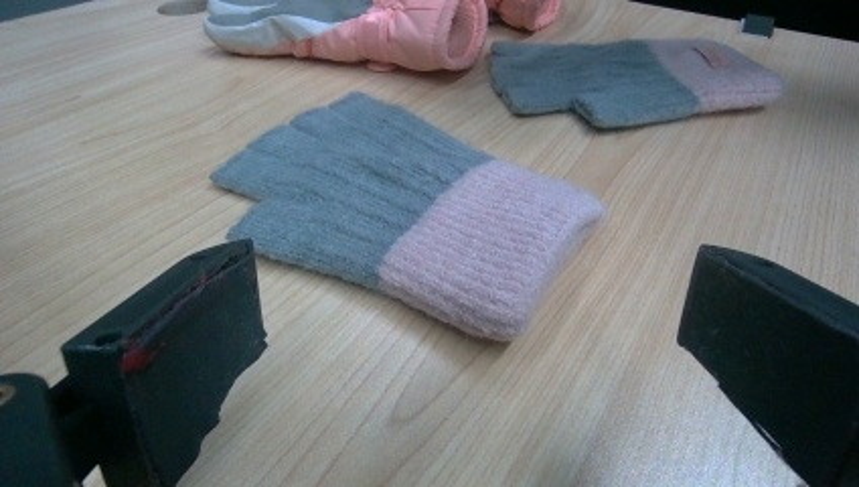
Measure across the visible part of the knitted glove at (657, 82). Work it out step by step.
Physical size ≈ 16.3 cm
Edge pixels: (493, 86), (779, 80)
Apparent size = √((779 - 493)² + (86 - 80)²) = 286 px
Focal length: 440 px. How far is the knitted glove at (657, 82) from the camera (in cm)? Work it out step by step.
Distance from the camera = focal length · physical size / apparent size = 440 · 16.3 / 286 = 25.1 cm
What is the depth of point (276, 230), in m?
0.170
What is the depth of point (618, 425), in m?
0.124
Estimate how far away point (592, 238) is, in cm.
17.8
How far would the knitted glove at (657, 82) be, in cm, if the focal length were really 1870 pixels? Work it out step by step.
Distance from the camera = focal length · physical size / apparent size = 1870 · 16.3 / 286 = 106.6 cm
